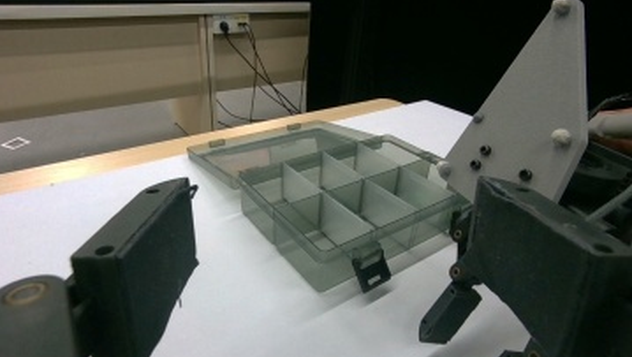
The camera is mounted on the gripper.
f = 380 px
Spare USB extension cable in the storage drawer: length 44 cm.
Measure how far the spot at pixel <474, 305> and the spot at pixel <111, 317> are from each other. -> 8.2 inches
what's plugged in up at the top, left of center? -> Dark cables plugged into a white power outlet.
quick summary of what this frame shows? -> A wrist camera view of dark gripper fingers in front of an open, translucent compartment box on a white surface, with a grey plate with round white markers at the right.
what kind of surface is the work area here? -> White-covered tabletop with a wooden edge
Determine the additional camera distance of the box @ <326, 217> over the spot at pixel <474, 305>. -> 4.0 inches
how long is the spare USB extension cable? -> 44 cm
